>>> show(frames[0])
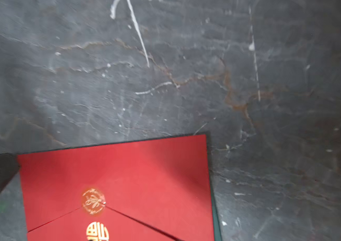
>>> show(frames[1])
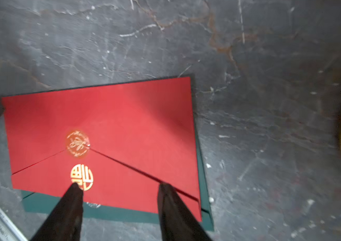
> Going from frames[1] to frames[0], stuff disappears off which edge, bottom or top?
Bottom
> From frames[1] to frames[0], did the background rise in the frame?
No
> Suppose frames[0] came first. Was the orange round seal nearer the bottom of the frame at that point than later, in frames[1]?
Yes
